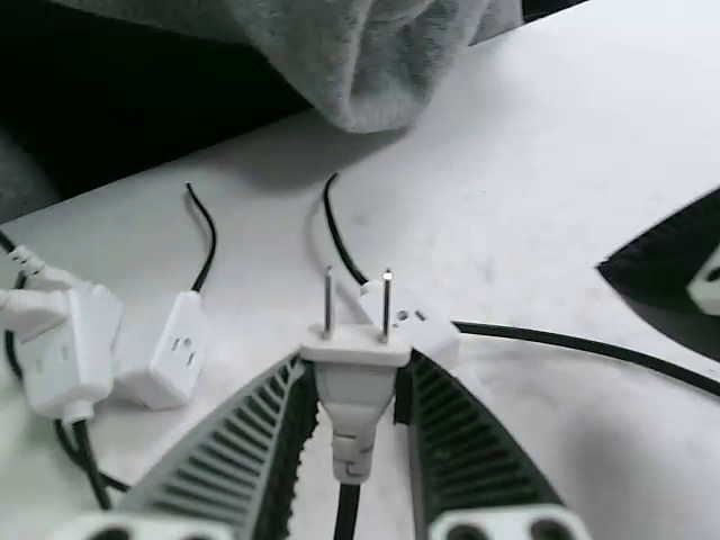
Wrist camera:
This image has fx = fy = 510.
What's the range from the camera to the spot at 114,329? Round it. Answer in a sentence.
The distance between the camera and the spot at 114,329 comes out to 23 centimetres.
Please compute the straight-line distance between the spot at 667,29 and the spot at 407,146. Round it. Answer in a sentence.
Between the spot at 667,29 and the spot at 407,146, the distance is 23 centimetres.
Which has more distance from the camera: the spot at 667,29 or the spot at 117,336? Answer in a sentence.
For the spot at 117,336 versus the spot at 667,29, the deeper object is the spot at 667,29.
